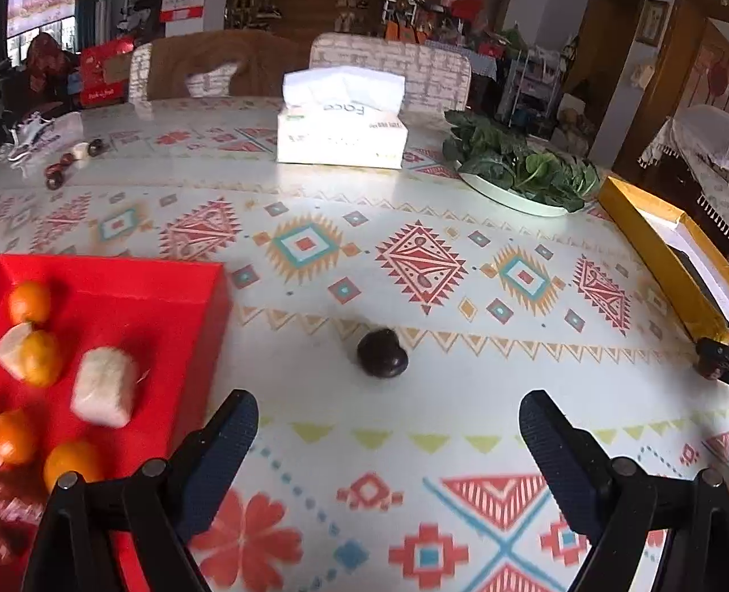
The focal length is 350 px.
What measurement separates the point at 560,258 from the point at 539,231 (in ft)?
0.138

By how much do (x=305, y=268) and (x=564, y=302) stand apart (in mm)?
212

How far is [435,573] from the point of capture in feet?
0.387

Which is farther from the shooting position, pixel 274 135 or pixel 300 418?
pixel 274 135

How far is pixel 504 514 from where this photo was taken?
14.0 centimetres

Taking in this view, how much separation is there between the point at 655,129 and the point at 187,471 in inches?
115.17

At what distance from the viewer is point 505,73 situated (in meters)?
3.093

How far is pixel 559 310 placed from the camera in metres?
0.250

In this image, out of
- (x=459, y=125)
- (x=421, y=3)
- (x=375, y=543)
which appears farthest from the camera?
(x=421, y=3)

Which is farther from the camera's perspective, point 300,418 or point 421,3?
point 421,3

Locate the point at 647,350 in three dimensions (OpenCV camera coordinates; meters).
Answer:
(0.248, 0.049, 0.230)

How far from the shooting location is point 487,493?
0.148m

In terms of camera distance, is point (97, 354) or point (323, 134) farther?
point (323, 134)

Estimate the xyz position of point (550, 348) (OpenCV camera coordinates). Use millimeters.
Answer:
(132, 38, 221)

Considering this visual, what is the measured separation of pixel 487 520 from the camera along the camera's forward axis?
138 millimetres

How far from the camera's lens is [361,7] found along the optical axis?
2659 millimetres

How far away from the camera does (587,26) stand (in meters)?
2.207

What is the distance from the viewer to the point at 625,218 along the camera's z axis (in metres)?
0.373

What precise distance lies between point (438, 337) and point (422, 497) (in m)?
0.102

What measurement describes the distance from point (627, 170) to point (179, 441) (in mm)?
2949

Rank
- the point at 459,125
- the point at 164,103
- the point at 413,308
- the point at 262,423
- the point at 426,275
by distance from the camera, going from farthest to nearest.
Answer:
1. the point at 164,103
2. the point at 459,125
3. the point at 426,275
4. the point at 413,308
5. the point at 262,423

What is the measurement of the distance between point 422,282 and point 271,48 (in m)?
0.765

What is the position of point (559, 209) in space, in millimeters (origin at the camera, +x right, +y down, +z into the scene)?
(221, -99, 345)
